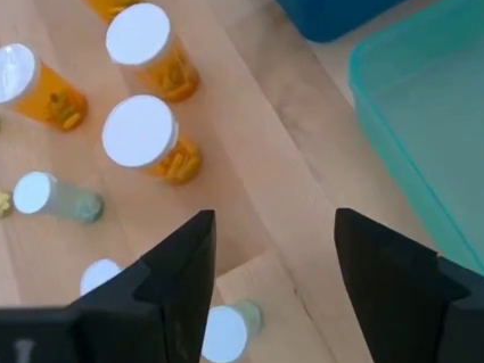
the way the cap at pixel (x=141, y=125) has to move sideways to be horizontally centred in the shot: right.
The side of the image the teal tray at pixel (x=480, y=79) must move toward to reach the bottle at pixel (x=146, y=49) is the left.
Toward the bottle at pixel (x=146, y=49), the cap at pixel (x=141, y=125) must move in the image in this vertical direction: up.
